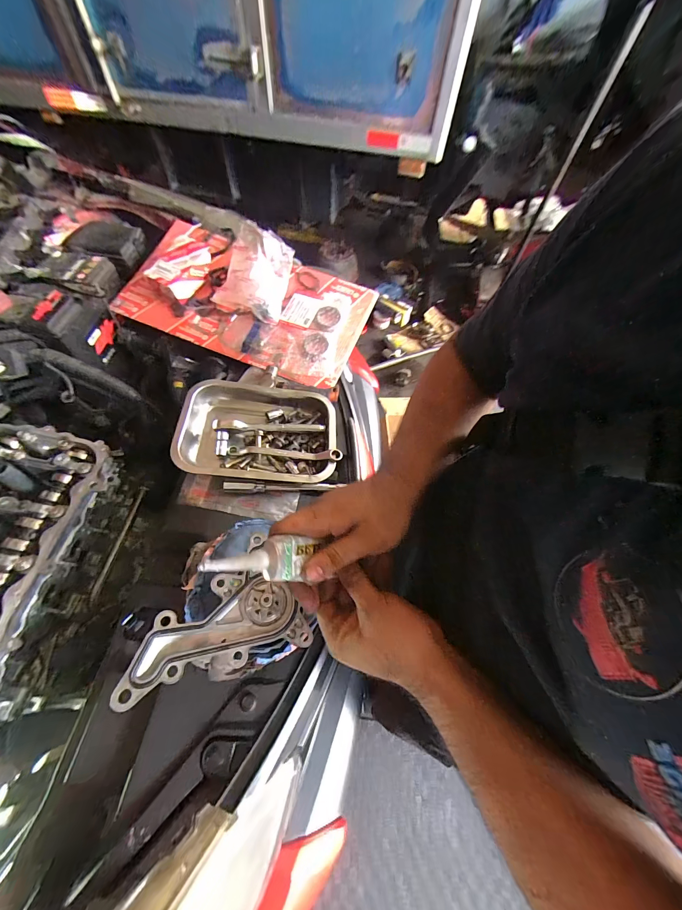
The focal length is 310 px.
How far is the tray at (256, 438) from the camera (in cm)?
53.6
